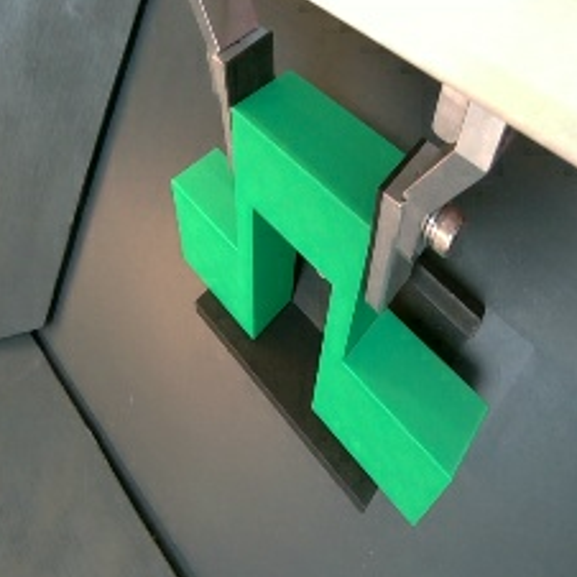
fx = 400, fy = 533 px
Between the spot at pixel 289,164 and the spot at pixel 522,557, the one that lies farther from the camera is the spot at pixel 522,557.
The vector from the spot at pixel 417,14 to the spot at pixel 307,103 has a length of 8.2 cm.
The spot at pixel 307,103 appears at a camera distance of 15.0 cm.
The distance from the camera to the spot at pixel 121,123 is 29.9 cm.
Measured point to point, the spot at pixel 54,98 and the spot at pixel 289,164 are 23.9 cm apart.
The depth at the spot at pixel 54,98 is 28.7 cm.
